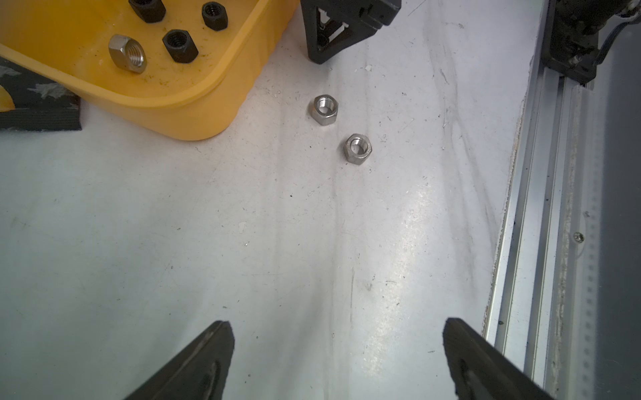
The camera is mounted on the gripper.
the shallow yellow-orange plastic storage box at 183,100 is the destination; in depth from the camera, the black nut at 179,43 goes closer
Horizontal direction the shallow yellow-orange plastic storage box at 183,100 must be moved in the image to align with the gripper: right.
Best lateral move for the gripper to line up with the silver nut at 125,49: left.
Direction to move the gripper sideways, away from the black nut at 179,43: right.
